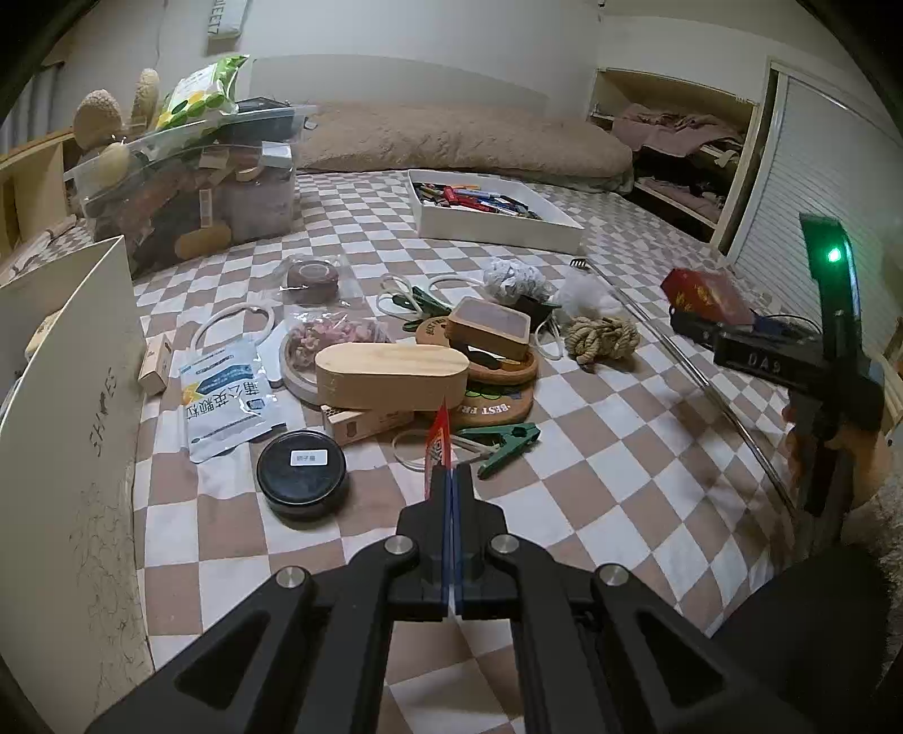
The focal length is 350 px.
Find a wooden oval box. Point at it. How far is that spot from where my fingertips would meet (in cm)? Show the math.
Where the fingertips would meet: pixel (447, 477), depth: about 13.1 cm
Wooden oval box: pixel (390, 375), depth: about 18.6 cm
Ahead = object depth - fingertip depth = 18.6 - 13.1 = 5.5 cm
Right of the fingertips: about -3.1 cm
Down from the fingertips: about -4.1 cm
Total distance = sqrt(ahead^2 + right^2 + down^2) = sqrt(5.5^2 + (-3.1)^2 + (-4.1)^2) = 7.5 cm
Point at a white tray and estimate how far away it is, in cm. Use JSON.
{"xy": [496, 230], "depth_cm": 47.8}
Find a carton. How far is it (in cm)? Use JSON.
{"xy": [705, 290], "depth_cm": 19.7}
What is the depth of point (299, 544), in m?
0.148
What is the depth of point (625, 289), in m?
0.453
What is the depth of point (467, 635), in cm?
12.7
